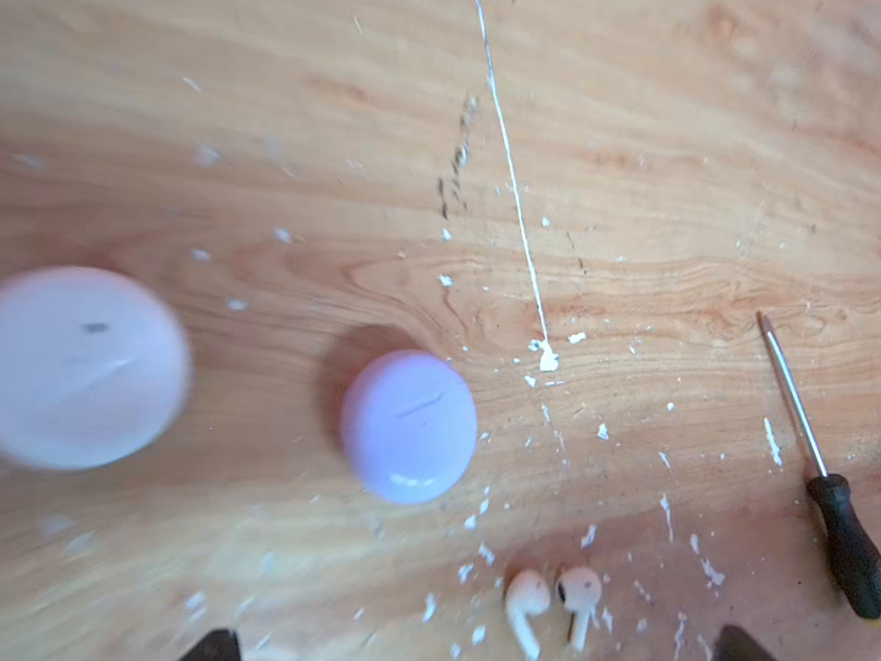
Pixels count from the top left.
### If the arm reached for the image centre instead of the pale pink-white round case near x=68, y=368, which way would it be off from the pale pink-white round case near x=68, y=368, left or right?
right

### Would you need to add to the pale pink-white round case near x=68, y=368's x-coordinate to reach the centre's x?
yes

